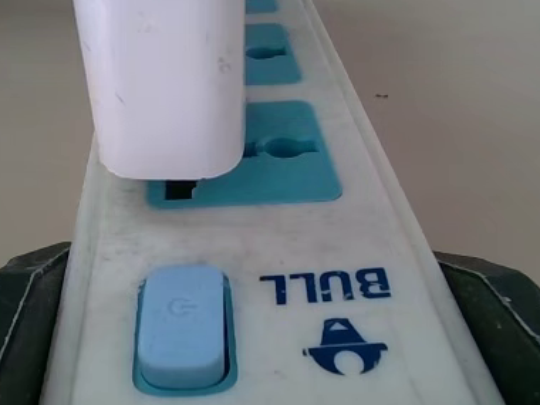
Do you know how wide the switch is? 0.011 m
Not the pixel distance, the real one: how far is the switch from the white charger? 0.037 m
Guess how far the white charger is from the lens. 0.069 m
How long is the switch, measured along its longest visible side? 0.017 m
